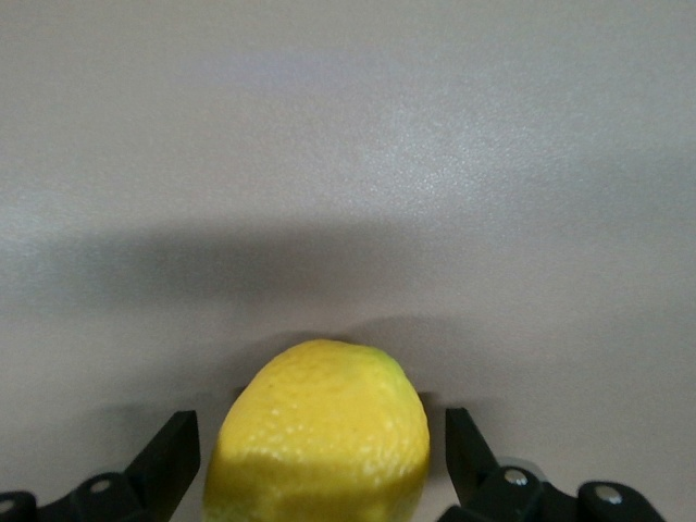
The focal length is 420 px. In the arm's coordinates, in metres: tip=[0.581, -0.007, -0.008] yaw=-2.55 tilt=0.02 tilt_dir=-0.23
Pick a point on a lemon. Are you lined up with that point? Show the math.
Lemon: at (317, 435)
Spot straight below the gripper: (322, 415)
Offset right in the image ≈ 0.002 m
Offset up in the image ≈ 0.021 m (measured parallel to the ground, though from here the point appears below the landing spot)
Image right, in the arm's axes = (cos(yaw), sin(yaw)) = (cos(-2.55), sin(-2.55)) = (-0.830, -0.558)
Image up, in the arm's axes = (-sin(yaw), cos(yaw)) = (0.558, -0.830)
Move = offset right × image right + offset up × image up = 0.002 × (-0.830, -0.558) + 0.021 × (0.558, -0.830) = (0.010, -0.019) m
Target = tip + move = (0.581, -0.007) + (0.010, -0.019) = (0.591, -0.026) m
Distance to move = √(0.010² + (-0.019)²) = 0.021 m
Lined up (within 0.02 m)? 0.021 ≥ 0.02, so no
